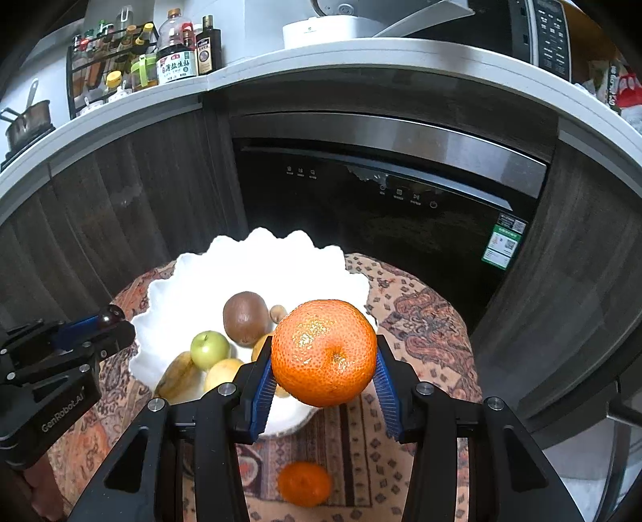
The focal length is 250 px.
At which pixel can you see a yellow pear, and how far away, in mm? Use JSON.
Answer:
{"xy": [223, 373], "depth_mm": 204}

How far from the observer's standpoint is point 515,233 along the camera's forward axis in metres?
0.269

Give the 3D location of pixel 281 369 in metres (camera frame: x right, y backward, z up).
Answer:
(-0.016, -0.089, -0.035)

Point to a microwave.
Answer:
(550,36)

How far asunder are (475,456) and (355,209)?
409 millimetres

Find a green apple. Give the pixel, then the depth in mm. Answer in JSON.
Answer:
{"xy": [209, 349], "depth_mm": 234}

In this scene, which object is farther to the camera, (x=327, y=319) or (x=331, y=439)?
(x=331, y=439)

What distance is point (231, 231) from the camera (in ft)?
2.146

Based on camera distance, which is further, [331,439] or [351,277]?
[351,277]

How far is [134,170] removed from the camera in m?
0.353

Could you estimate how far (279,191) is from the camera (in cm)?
49.6

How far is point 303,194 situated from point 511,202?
368 millimetres

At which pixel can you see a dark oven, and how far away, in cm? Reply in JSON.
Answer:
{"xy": [381, 192], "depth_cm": 36.9}

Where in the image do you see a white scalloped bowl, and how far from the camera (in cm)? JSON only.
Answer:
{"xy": [192, 273], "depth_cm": 32.0}

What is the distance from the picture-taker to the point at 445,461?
4.2 centimetres

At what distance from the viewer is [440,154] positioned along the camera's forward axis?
277 mm

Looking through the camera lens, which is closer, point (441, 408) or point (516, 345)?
point (441, 408)

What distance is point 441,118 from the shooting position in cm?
24.6

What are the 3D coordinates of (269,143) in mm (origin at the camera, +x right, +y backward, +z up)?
(-110, -435, 266)

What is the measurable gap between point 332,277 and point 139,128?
1.549 ft

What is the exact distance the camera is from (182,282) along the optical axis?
1.009 ft

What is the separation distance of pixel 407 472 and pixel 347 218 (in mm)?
400
